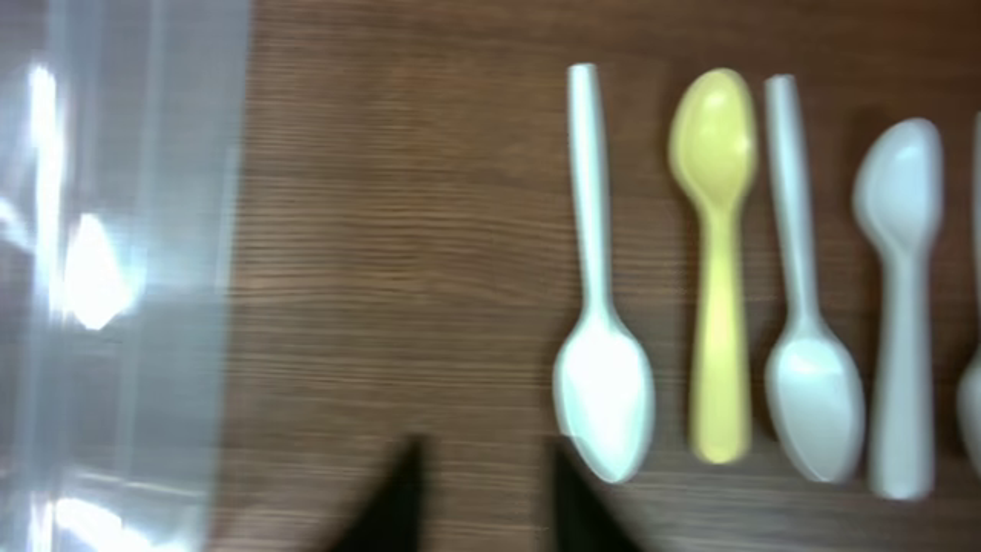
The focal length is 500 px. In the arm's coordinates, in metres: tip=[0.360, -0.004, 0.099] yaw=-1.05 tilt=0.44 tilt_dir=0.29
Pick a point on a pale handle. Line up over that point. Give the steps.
Pale handle: at (900, 451)
Going straight down, the gripper lands at: (458, 358)
Gap right in the picture ≈ 0.186 m
Gap up in the picture ≈ -0.039 m
Picture right, in the arm's axes = (cos(yaw), sin(yaw)) = (cos(-1.05), sin(-1.05)) = (0.498, -0.867)
Picture up, in the arm's axes = (-sin(yaw), cos(yaw)) = (0.867, 0.498)
Move = gap right × picture right + gap up × picture up = 0.186 × (0.498, -0.867) + (-0.039) × (0.867, 0.498) = (0.059, -0.181) m
Target = tip + move = (0.360, -0.004) + (0.059, -0.181) = (0.419, -0.185) m
Distance to move = √(0.059² + (-0.181)²) = 0.190 m
Lined up before the move (within 0.02 m)? 0.190 ≥ 0.02, so no
